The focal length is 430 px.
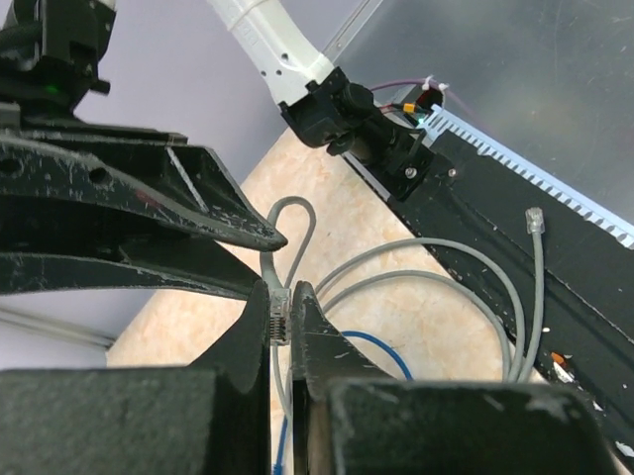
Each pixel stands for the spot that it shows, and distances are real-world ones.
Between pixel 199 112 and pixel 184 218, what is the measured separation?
66.5 cm

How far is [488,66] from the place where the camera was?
1.714 feet

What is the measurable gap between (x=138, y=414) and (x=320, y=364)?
2.01 inches

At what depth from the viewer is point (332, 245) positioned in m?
0.59

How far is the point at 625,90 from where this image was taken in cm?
40.3

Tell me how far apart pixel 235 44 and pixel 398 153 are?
38.6 centimetres

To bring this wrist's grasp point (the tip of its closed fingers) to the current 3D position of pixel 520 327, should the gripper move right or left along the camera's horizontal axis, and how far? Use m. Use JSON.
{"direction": "right", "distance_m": 0.184}

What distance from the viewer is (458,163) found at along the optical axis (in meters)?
0.49

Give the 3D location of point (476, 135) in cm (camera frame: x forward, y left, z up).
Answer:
(49.3, -17.9, 11.5)

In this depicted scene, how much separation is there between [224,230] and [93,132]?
0.264ft

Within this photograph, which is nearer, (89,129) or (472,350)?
(89,129)

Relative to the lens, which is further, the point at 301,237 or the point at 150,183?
the point at 301,237

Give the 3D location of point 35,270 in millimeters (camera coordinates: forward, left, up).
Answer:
(177, 123, -14)

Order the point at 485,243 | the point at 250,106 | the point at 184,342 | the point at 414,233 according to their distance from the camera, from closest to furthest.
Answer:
the point at 485,243, the point at 414,233, the point at 184,342, the point at 250,106

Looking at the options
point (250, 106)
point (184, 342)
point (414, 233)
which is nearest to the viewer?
point (414, 233)

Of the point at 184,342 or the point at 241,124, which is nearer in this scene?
the point at 184,342

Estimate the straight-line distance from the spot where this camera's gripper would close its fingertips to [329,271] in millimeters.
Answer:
426

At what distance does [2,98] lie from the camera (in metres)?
0.23

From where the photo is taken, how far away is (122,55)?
674 millimetres

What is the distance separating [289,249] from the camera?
650mm

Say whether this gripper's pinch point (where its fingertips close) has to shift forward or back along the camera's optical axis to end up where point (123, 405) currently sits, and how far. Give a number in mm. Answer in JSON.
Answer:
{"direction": "back", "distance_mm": 118}

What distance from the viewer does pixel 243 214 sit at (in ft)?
0.62

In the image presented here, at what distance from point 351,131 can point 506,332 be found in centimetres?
27.2

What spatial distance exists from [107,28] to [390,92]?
43.7 cm

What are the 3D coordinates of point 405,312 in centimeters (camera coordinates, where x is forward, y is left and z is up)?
(47.0, -9.5, -8.1)

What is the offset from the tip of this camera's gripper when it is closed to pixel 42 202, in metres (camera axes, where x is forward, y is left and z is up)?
(0.029, 0.109, 0.035)

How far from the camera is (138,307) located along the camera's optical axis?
997 mm
